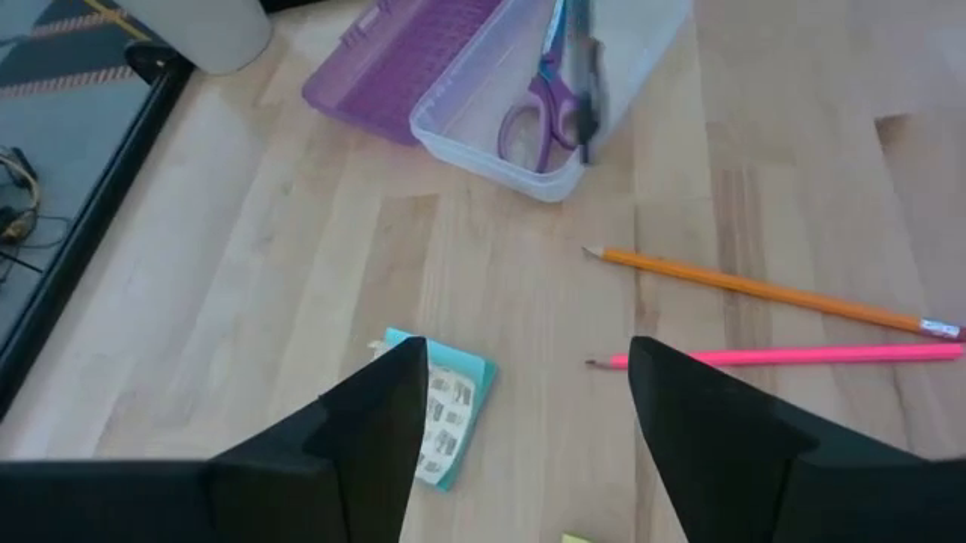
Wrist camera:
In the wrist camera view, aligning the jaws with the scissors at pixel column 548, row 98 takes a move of 3.5 cm right and 5.6 cm up.
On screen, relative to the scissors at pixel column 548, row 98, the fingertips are lower.
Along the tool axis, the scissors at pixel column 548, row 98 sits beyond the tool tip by 29.2 cm.
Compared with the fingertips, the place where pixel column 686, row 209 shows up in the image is higher.
